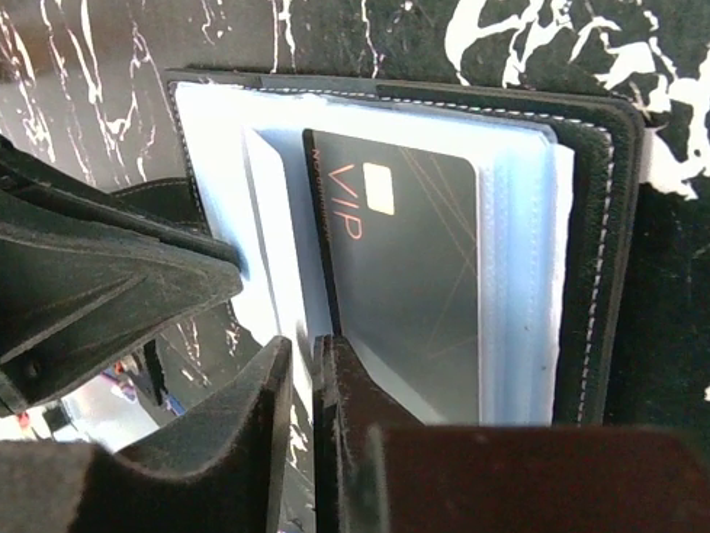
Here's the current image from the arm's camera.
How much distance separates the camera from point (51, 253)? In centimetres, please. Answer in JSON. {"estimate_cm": 16.1}
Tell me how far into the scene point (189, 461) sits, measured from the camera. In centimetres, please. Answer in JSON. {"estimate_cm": 6.9}
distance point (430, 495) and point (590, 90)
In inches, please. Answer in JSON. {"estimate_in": 3.3}
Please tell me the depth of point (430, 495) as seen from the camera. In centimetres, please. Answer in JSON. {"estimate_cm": 3.5}
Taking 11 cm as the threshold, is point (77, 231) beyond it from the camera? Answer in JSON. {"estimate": true}
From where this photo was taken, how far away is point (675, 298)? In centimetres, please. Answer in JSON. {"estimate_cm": 10.2}
